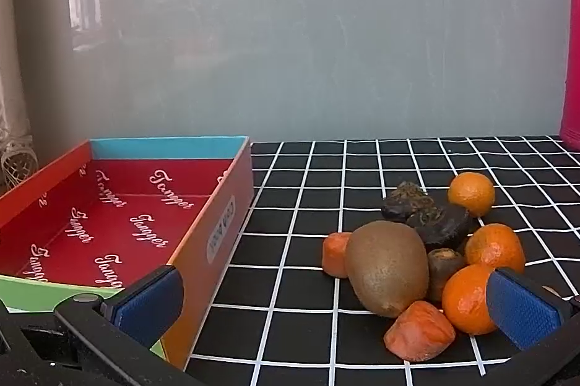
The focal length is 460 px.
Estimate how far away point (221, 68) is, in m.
0.603
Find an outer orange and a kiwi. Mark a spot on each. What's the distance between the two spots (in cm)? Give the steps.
Outer orange: at (465, 308), depth ≈ 23.4 cm
Kiwi: at (386, 266), depth ≈ 25.1 cm
Gap in the image plane ≈ 4.7 cm
Depth gap = 25.1 - 23.4 = 1.7 cm
Total distance = √(gap in the image plane² + depth gap²) = √(4.7² + 1.7²) = 5.0 cm
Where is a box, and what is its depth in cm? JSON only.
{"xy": [114, 211], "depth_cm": 39.5}
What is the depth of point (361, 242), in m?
0.267
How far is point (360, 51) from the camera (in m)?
0.593
